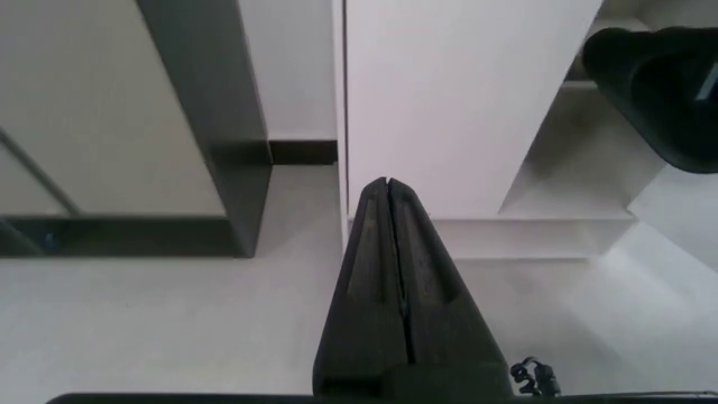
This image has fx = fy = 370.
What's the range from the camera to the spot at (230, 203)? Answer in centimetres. Roughly 64.7 centimetres.
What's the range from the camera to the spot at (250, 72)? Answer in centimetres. Roughly 74.7 centimetres.
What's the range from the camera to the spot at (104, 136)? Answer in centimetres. Roughly 51.2 centimetres.
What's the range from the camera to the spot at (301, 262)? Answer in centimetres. Roughly 78.9 centimetres.
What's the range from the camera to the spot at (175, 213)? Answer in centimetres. Roughly 65.5 centimetres.
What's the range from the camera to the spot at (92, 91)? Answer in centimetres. Roughly 45.7 centimetres.
